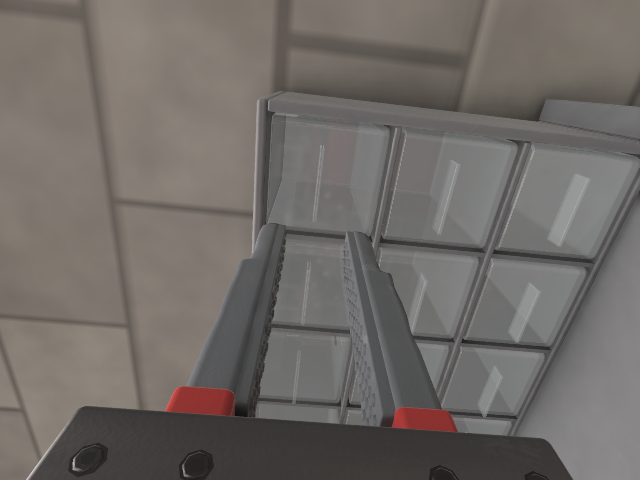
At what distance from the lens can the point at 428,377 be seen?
8.6 centimetres

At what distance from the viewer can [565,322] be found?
0.329 m

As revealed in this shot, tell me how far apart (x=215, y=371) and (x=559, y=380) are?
0.376m

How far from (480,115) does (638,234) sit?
0.614 feet

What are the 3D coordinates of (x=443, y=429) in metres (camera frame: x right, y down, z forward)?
(0.025, 0.038, 0.071)

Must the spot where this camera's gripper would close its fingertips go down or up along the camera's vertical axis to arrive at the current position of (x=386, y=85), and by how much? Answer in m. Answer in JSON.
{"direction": "up", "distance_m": 0.174}

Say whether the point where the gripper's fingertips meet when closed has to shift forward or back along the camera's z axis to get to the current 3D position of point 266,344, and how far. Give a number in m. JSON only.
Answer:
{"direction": "back", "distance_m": 0.067}

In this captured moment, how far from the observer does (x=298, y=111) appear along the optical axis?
0.808ft

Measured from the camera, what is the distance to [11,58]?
376 mm

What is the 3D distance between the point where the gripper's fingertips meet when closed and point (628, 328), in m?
0.273

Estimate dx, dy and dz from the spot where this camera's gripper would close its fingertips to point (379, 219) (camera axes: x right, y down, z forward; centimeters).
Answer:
(5.0, -1.8, 11.3)

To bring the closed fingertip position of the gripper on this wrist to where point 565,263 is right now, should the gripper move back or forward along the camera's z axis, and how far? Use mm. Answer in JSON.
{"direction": "forward", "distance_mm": 134}

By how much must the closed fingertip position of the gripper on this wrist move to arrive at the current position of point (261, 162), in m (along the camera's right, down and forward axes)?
(-0.041, -0.059, 0.093)

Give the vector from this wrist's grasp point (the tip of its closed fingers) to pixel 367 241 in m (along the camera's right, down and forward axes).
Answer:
(0.024, -0.001, -0.012)

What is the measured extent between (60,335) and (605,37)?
80.2cm

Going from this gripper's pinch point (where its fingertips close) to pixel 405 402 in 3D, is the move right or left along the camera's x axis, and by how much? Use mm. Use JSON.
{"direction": "right", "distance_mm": 21}

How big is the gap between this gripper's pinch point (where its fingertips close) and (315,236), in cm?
12.1

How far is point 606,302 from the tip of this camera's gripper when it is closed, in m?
0.278

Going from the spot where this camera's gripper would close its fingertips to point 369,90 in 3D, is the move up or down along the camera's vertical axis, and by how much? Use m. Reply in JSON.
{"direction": "up", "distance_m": 0.169}

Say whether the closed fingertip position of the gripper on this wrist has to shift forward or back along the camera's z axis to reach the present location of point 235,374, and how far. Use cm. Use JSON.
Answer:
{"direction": "back", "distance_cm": 8.9}
